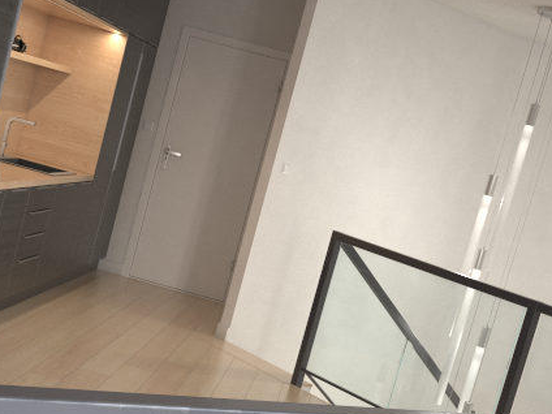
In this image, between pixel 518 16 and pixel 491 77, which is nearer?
pixel 518 16

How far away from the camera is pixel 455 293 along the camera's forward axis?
253 inches

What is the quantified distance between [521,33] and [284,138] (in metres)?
2.29

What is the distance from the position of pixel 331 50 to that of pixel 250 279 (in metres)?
1.68

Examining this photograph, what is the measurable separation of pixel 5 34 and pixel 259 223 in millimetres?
2781

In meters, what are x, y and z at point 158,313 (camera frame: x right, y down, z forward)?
(-0.87, 0.78, 8.41)

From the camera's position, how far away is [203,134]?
9.60m

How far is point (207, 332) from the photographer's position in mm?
8171

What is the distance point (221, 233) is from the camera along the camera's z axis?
963 centimetres

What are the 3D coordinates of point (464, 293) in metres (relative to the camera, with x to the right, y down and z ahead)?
(1.03, 0.48, 6.38)

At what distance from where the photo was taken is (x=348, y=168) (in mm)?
8433

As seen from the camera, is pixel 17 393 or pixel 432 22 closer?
pixel 17 393

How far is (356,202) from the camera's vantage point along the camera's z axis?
8558mm

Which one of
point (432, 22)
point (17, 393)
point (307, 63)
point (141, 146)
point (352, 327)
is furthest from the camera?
point (141, 146)

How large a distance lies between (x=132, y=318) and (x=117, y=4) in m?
2.13

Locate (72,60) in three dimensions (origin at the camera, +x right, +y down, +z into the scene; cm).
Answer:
(-148, -106, 841)

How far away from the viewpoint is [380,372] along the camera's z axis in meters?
6.72

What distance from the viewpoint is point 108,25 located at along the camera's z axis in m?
7.72

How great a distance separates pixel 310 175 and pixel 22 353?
280 cm

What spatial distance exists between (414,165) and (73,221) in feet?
8.59

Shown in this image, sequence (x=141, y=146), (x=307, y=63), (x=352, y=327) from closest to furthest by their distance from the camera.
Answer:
(x=352, y=327) → (x=307, y=63) → (x=141, y=146)

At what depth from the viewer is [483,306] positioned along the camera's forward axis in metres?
6.26

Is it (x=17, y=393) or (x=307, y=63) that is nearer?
(x=17, y=393)
